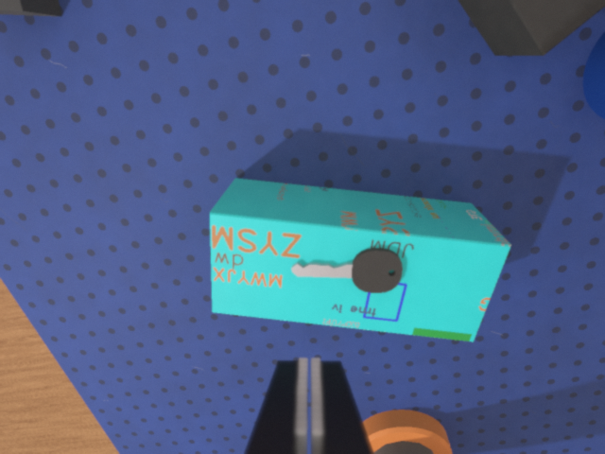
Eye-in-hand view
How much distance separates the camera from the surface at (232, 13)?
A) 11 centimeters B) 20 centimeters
B) 20 centimeters
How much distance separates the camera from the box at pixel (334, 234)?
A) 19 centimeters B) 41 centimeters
A) 19 centimeters
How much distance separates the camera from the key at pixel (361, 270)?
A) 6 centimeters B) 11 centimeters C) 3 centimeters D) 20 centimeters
D) 20 centimeters
